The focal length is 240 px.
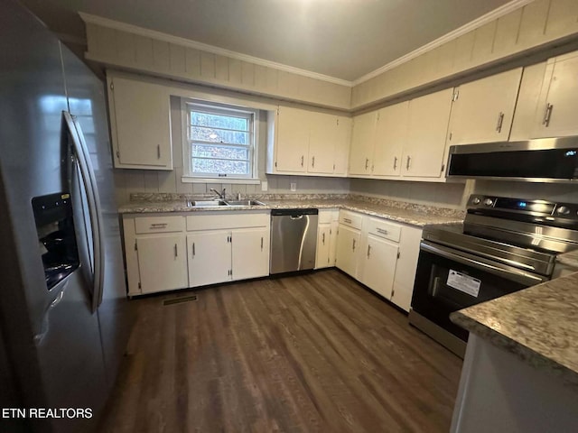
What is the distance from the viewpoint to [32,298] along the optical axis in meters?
0.80

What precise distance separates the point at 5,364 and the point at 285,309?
1.84m

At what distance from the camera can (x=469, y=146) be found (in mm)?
1941

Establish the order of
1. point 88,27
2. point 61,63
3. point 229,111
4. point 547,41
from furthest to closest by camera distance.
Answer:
point 229,111 → point 88,27 → point 547,41 → point 61,63

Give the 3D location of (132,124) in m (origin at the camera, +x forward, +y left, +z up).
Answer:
(2.37, 1.53, 0.90)

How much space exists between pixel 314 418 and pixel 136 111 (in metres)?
2.88

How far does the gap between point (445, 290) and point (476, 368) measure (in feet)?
4.90

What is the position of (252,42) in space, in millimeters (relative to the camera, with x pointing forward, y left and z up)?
(2357, 356, 1690)

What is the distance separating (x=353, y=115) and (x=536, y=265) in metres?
2.72

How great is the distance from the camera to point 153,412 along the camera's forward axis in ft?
4.33

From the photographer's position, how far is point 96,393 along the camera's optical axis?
116cm

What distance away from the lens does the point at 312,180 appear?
3.67 metres

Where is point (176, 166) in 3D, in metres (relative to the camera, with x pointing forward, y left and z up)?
(2.88, 1.33, 0.59)

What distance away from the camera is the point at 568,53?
1552 mm

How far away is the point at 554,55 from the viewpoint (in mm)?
1621

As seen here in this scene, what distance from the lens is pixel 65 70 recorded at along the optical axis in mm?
1043

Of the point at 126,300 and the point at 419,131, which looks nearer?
the point at 126,300

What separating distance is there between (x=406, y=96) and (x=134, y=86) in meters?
2.80

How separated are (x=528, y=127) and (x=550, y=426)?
6.60ft

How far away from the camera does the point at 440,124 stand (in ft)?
7.53

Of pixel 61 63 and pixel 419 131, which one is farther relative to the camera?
pixel 419 131

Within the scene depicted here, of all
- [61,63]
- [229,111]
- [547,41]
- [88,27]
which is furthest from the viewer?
[229,111]

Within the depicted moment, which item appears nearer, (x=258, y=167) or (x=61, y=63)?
(x=61, y=63)
